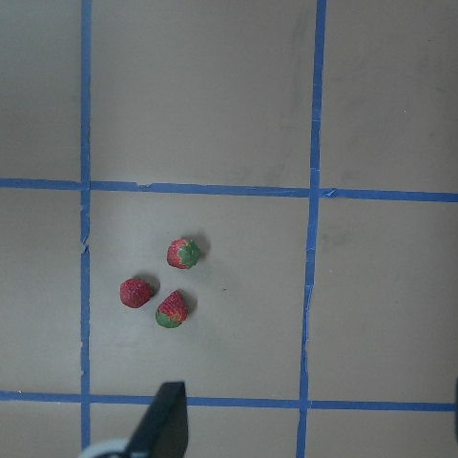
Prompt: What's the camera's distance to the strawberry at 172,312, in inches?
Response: 17.8 inches.

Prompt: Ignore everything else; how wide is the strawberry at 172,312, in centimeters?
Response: 3.4 centimeters.

